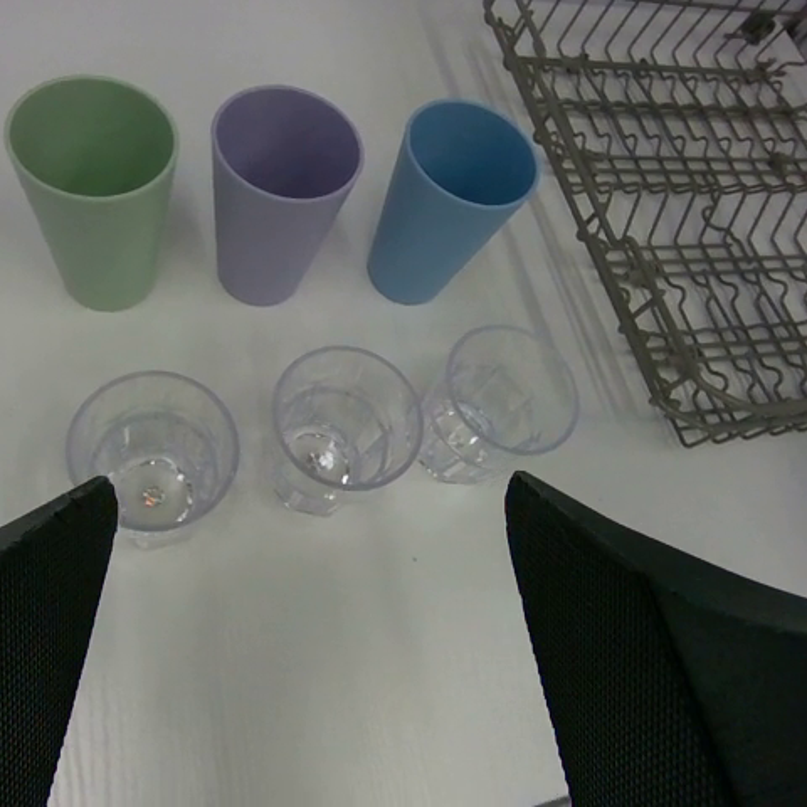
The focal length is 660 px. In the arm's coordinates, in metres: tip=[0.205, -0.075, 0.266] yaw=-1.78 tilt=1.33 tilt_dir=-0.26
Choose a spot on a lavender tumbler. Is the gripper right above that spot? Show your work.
Lavender tumbler: pixel (286, 147)
Where the gripper would land: (214, 630)
Offset right in the image ≈ 0.020 m
Offset up in the image ≈ 0.280 m
Image right, in the arm's axes = (cos(yaw), sin(yaw)) = (cos(-1.78), sin(-1.78)) = (-0.208, -0.978)
Image up, in the arm's axes = (-sin(yaw), cos(yaw)) = (0.978, -0.208)
Move = offset right × image right + offset up × image up = 0.020 × (-0.208, -0.978) + 0.280 × (0.978, -0.208) = (0.270, -0.078) m
Goal = tip + move = (0.205, -0.075) + (0.270, -0.078) = (0.475, -0.153) m
Distance to move = √(0.270² + (-0.078)²) = 0.281 m
Lined up (within 0.02 m)? 0.281 ≥ 0.02, so no
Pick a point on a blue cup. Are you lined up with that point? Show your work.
Blue cup: pixel (464, 175)
Where the gripper would land: (214, 630)
Offset right in the image ≈ 0.146 m
Offset up in the image ≈ 0.290 m
Image right, in the arm's axes = (cos(yaw), sin(yaw)) = (cos(-1.78), sin(-1.78)) = (-0.208, -0.978)
Image up, in the arm's axes = (-sin(yaw), cos(yaw)) = (0.978, -0.208)
Move = offset right × image right + offset up × image up = 0.146 × (-0.208, -0.978) + 0.290 × (0.978, -0.208) = (0.253, -0.203) m
Goal = tip + move = (0.205, -0.075) + (0.253, -0.203) = (0.458, -0.278) m
Distance to move = √(0.253² + (-0.203)²) = 0.324 m
Lined up (within 0.02 m)? 0.324 ≥ 0.02, so no
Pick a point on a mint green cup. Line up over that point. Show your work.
Mint green cup: pixel (91, 142)
Where the gripper would land: (214, 630)
Offset right in the image ≈ -0.096 m
Offset up in the image ≈ 0.262 m
Image right, in the arm's axes = (cos(yaw), sin(yaw)) = (cos(-1.78), sin(-1.78)) = (-0.208, -0.978)
Image up, in the arm's axes = (-sin(yaw), cos(yaw)) = (0.978, -0.208)
Move = offset right × image right + offset up × image up = -0.096 × (-0.208, -0.978) + 0.262 × (0.978, -0.208) = (0.276, 0.039) m
Goal = tip + move = (0.205, -0.075) + (0.276, 0.039) = (0.481, -0.036) m
Distance to move = √(0.276² + 0.039²) = 0.279 m
Already lined up (within 0.02 m)? 0.279 ≥ 0.02, so no
